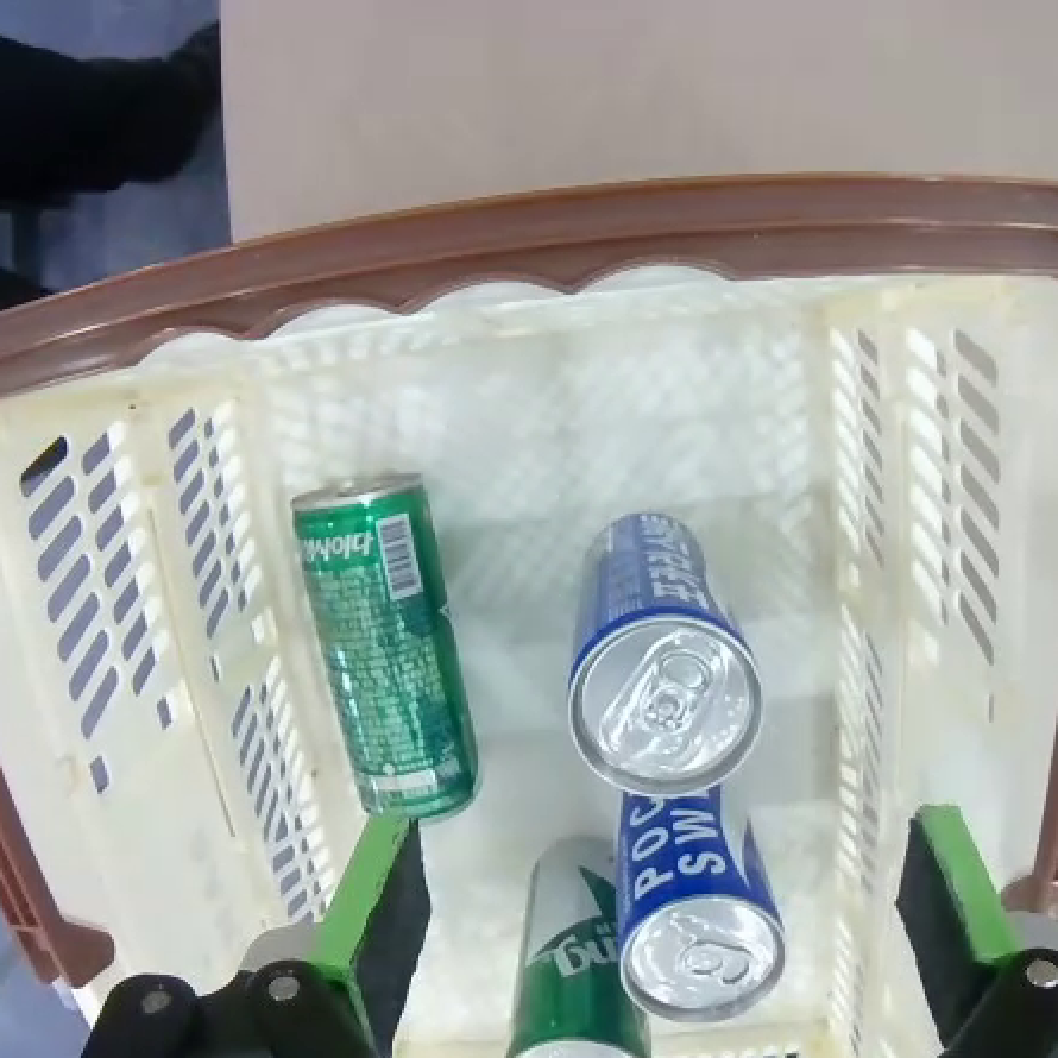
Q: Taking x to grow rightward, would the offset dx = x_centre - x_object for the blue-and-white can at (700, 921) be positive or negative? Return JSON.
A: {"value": "negative"}
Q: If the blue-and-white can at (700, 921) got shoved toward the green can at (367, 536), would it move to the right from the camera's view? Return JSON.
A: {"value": "no"}
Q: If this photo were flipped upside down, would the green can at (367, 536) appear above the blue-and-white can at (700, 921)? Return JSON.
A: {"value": "no"}
